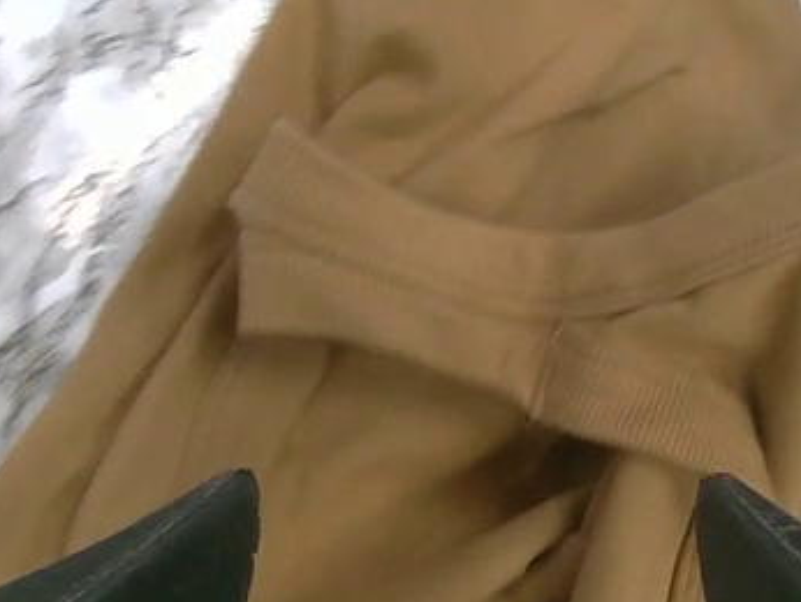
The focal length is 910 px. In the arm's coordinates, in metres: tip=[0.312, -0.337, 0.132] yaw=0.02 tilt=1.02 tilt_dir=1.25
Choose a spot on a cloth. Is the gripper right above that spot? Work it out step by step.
Cloth: at (503, 265)
Spot straight below the gripper: (303, 471)
Offset right in the picture ≈ 0.041 m
Offset up in the picture ≈ 0.053 m
Picture right, in the arm's axes = (cos(yaw), sin(yaw)) = (cos(0.02), sin(0.02)) = (1.000, 0.020)
Picture up, in the arm's axes = (-sin(yaw), cos(yaw)) = (-0.020, 1.000)
Move = offset right × picture right + offset up × picture up = 0.041 × (1.000, 0.020) + 0.053 × (-0.020, 1.000) = (0.040, 0.054) m
New position = tip + move = (0.312, -0.337) + (0.040, 0.054) = (0.352, -0.283) m
Length of the move = √(0.040² + 0.054²) = 0.067 m
Lined up (within 0.02 m)? 0.067 ≥ 0.02, so no
